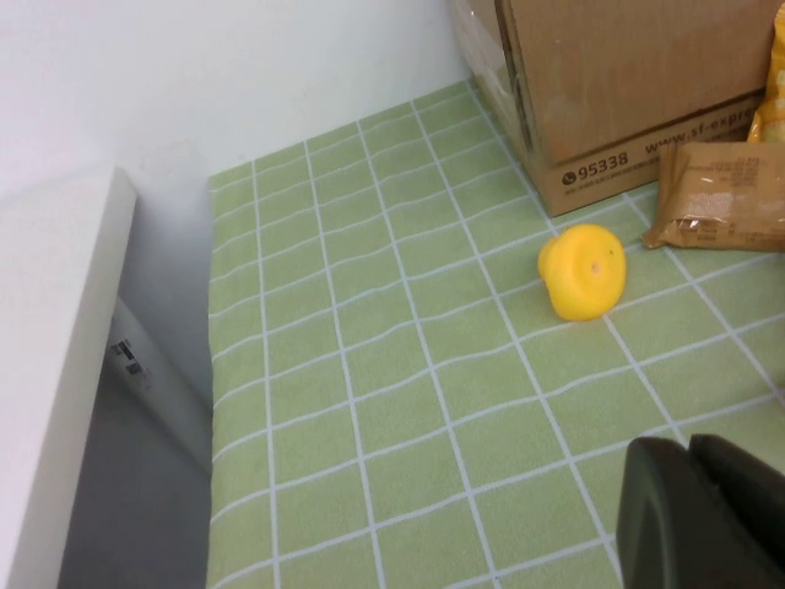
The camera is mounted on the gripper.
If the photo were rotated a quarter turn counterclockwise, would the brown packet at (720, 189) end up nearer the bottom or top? Top
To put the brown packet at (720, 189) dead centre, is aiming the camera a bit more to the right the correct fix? Yes
